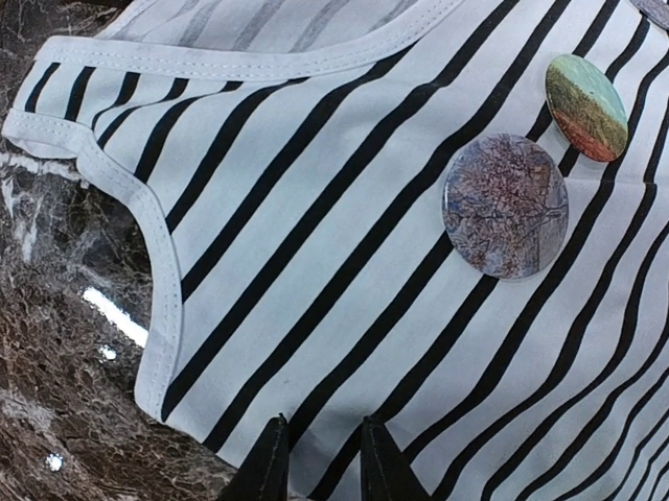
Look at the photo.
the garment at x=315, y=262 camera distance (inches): 4.2
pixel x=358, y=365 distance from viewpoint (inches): 4.0
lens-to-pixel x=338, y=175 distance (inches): 4.1
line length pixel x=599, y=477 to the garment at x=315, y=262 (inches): 5.4
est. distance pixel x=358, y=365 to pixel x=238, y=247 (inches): 2.0
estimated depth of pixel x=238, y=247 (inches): 4.2
